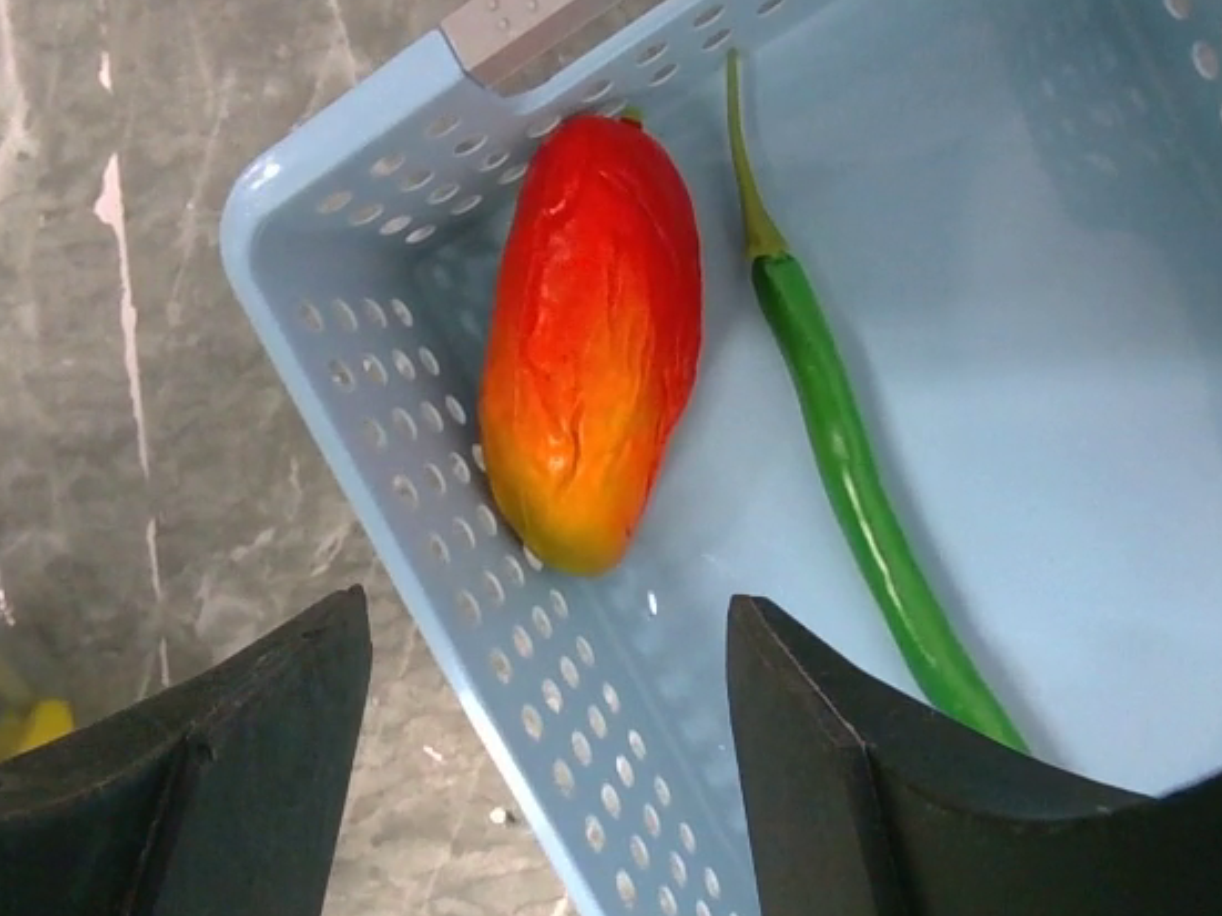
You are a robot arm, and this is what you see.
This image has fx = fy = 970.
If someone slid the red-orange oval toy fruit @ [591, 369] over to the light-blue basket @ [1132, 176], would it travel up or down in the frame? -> Up.
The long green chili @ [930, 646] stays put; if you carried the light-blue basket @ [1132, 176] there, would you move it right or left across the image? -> Left.
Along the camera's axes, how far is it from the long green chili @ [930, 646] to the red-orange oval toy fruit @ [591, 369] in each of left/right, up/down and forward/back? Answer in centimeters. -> Left: 8.9 cm, then up: 6.8 cm, then back: 3.0 cm.
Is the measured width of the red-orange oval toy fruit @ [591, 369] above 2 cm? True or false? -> True.
